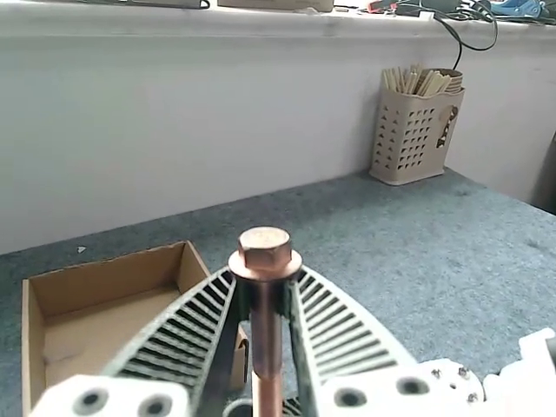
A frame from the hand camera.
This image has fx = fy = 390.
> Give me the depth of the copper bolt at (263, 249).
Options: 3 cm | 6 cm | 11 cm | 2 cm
11 cm
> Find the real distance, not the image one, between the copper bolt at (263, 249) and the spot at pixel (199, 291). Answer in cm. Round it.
2 cm.
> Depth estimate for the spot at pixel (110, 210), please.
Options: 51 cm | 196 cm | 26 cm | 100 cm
51 cm
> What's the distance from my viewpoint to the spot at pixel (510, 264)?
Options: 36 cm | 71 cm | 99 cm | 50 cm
50 cm
